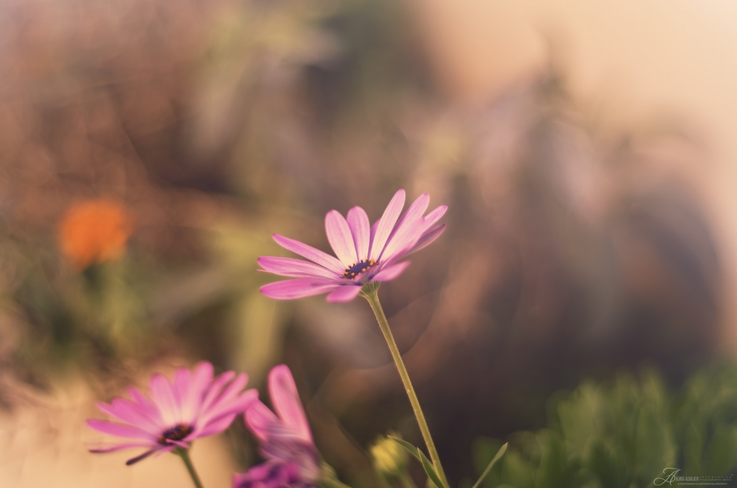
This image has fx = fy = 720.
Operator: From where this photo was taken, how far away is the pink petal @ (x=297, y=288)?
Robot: Approximately 19.7 cm.
